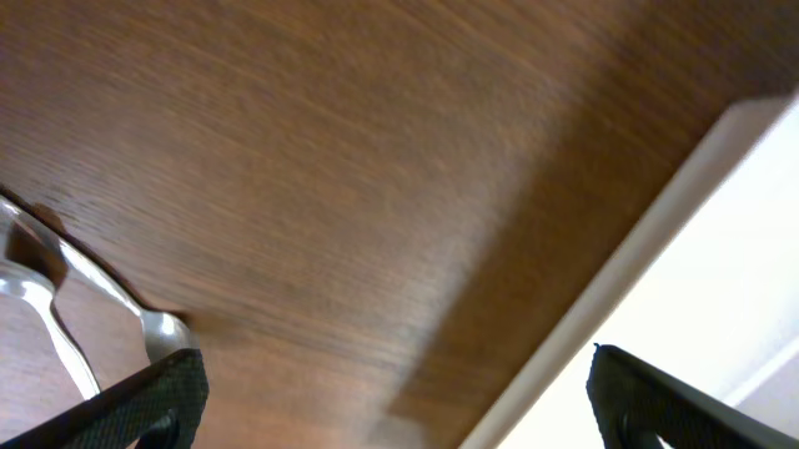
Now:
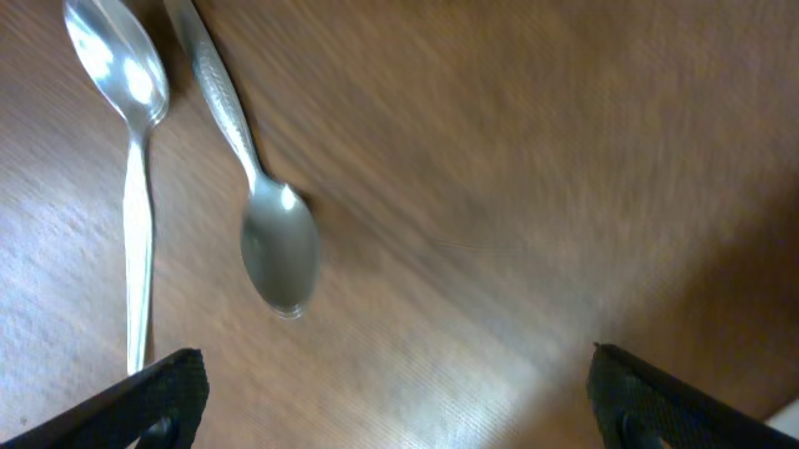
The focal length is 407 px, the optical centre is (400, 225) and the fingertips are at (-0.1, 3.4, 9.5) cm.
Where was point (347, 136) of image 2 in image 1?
[193, 273]
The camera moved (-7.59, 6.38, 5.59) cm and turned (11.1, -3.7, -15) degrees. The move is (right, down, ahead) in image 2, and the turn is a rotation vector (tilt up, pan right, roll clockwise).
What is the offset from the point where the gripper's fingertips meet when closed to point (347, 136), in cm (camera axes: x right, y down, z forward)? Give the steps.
In image 1: (193, 273)
Lens distortion: small
Corrected for the turn = (193, 273) rotated by (-11.1, 3.7, 15) degrees = (204, 299)
Parallax in y = 299 - 136 = 163 px
Pixels from centre = 299 - 225 = 74 px
Depth = (focal length * move down - pixels from centre * move ahead) / parallax = (407 * 6.38 - 74 * 5.59) / 163 = (2596.66 - 413.66) / 163 = 2183 / 163 = 13.4 cm
Right of the camera = (x - centre x) * depth / focal length = (347 - 400) * 13.4 / 407 = -1.7 cm
Down from the camera = (y - centre y) * depth / focal length = (136 - 225) * 13.4 / 407 = -2.9 cm
Offset = (right, down, depth) - fingertips = (-1.7, -2.9, 13.4) - (-0.1, 3.4, 9.5) = (-1.6, -6.3, 3.9) cm
Would closing now pinch that exact spot? no
